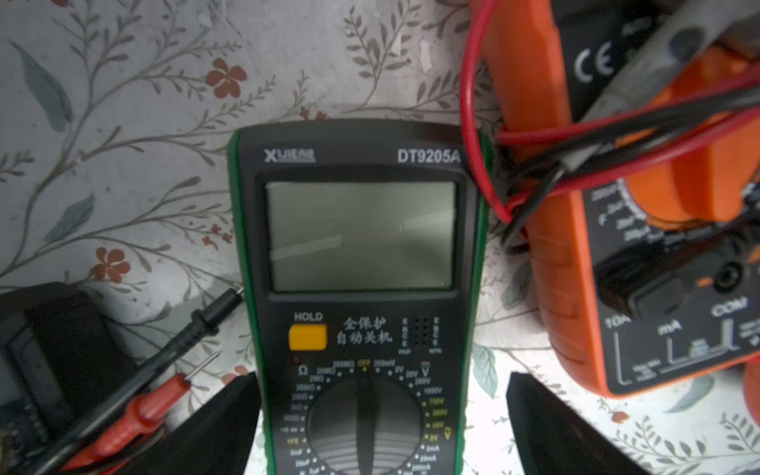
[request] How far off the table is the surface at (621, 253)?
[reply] ~3.4cm.
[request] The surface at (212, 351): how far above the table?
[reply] ~0.0cm.
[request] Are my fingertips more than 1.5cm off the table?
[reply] Yes.
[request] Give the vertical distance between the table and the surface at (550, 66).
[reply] ~3.4cm.
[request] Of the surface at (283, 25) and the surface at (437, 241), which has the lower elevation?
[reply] The surface at (283, 25).
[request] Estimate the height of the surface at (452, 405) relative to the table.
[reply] ~2.7cm.
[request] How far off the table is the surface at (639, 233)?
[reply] ~3.4cm.
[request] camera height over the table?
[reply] ~11.0cm.
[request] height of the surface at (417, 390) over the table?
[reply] ~2.8cm.
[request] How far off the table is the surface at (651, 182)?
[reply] ~3.5cm.
